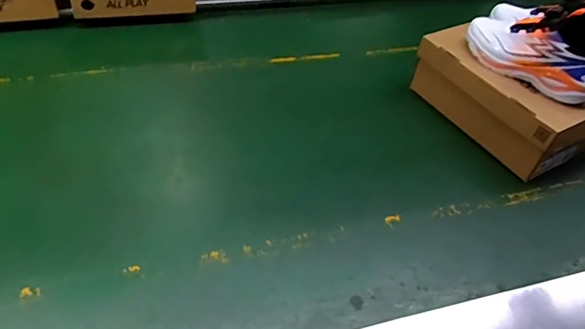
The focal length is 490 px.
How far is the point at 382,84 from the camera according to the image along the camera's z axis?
97.0cm

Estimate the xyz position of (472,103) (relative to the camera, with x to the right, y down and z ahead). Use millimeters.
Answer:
(311, -105, 844)

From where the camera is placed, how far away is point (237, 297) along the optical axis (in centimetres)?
62.2

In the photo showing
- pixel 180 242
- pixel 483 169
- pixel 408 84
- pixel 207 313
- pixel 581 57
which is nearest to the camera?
pixel 207 313

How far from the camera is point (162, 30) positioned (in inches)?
41.44

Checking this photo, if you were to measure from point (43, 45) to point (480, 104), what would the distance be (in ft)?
2.731

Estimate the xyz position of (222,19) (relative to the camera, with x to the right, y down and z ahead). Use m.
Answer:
(-0.154, -0.317, 1.071)

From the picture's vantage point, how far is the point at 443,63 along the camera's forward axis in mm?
871

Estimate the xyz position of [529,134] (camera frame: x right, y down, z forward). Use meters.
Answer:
(0.370, -0.046, 0.760)

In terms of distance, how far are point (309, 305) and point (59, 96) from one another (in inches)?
22.22

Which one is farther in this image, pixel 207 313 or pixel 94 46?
pixel 94 46

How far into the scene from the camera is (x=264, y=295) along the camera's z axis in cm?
62.8

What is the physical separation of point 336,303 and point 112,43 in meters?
0.730

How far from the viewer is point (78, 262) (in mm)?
627

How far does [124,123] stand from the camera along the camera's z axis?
812mm

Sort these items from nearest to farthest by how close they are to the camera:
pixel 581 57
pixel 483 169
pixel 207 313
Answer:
pixel 207 313 → pixel 581 57 → pixel 483 169

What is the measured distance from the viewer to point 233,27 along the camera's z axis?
3.556ft

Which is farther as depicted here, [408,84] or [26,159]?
[408,84]

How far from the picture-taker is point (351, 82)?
0.993 m

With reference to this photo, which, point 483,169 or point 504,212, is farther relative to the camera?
point 483,169

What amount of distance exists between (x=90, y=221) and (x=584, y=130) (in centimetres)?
77.1

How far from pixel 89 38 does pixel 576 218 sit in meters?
0.958

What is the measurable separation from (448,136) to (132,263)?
0.599 m
